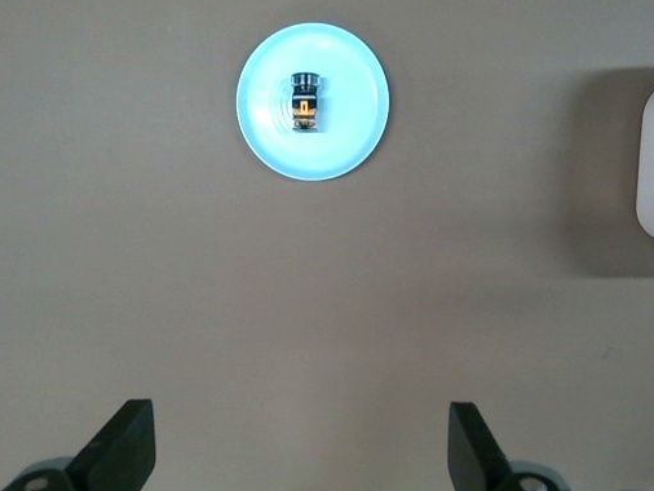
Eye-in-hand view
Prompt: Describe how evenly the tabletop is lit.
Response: The lighting is soft and mostly even, with a darker shadow on the right side.

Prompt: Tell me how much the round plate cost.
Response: Can't tell from the photo.

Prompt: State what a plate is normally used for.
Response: A plate is normally used for holding or serving food.

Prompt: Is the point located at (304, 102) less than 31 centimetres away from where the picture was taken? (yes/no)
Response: No.

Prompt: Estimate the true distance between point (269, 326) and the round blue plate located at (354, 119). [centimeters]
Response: 29.3 centimetres.

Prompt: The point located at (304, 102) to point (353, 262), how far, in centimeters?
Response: 21.1 centimetres.

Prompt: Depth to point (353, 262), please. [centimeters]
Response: 65.4 centimetres.

